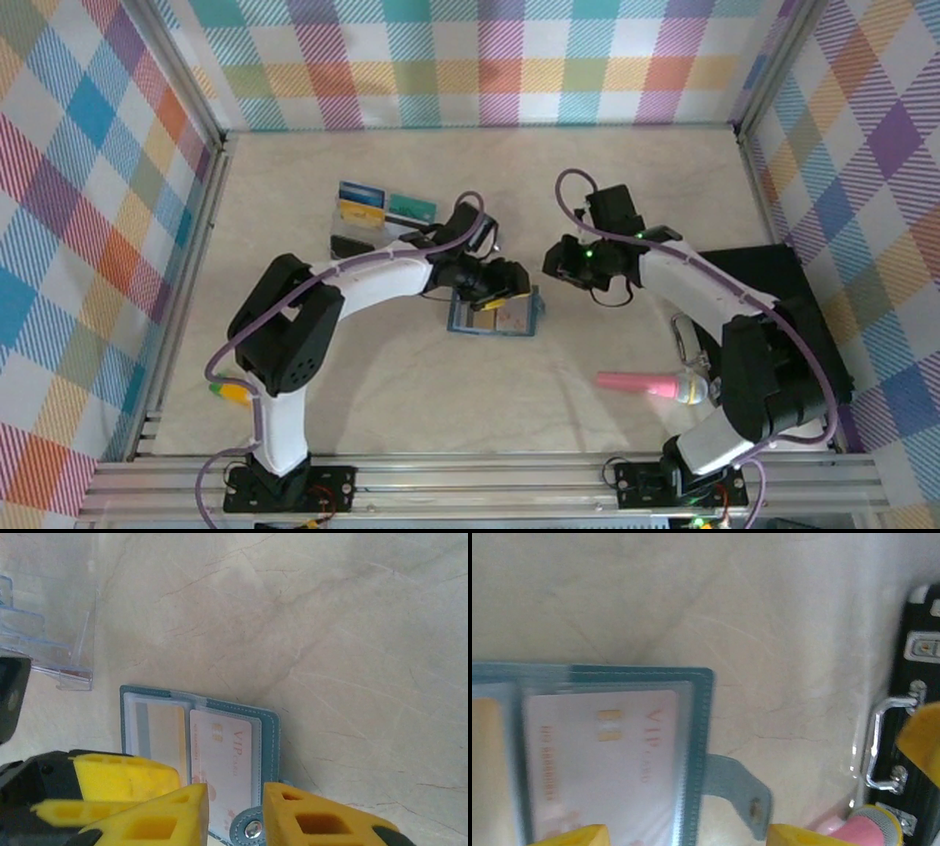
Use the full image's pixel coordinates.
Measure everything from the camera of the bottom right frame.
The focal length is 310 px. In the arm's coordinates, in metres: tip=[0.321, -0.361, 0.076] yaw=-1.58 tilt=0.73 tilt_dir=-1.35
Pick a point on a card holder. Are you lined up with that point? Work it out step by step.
Card holder: at (701, 770)
Going straight down, the gripper lands at: (618, 790)
Error right in the image ≈ 0.039 m
Error up in the image ≈ -0.002 m
Image right, in the arm's axes = (cos(yaw), sin(yaw)) = (cos(-1.58), sin(-1.58)) = (-0.009, -1.000)
Image up, in the arm's axes = (-sin(yaw), cos(yaw)) = (1.000, -0.009)
Move = error right × image right + error up × image up = 0.039 × (-0.009, -1.000) + (-0.002) × (1.000, -0.009) = (-0.002, -0.039) m
Goal = tip + move = (0.321, -0.361) + (-0.002, -0.039) = (0.319, -0.400) m
Length of the move = √((-0.002)² + (-0.039)²) = 0.039 m
Lined up (within 0.02 m)? 0.039 ≥ 0.02, so no
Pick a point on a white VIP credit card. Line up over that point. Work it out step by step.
White VIP credit card: at (603, 770)
Going straight down, the gripper lands at: (618, 790)
Error right in the image ≈ -0.005 m
Error up in the image ≈ 0.010 m
Image right, in the arm's axes = (cos(yaw), sin(yaw)) = (cos(-1.58), sin(-1.58)) = (-0.009, -1.000)
Image up, in the arm's axes = (-sin(yaw), cos(yaw)) = (1.000, -0.009)
Move = error right × image right + error up × image up = -0.005 × (-0.009, -1.000) + 0.010 × (1.000, -0.009) = (0.010, 0.005) m
Goal = tip + move = (0.321, -0.361) + (0.010, 0.005) = (0.331, -0.356) m
Length of the move = √(0.010² + 0.005²) = 0.011 m
Lined up before moving (within 0.02 m)? 0.011 < 0.02, so yes
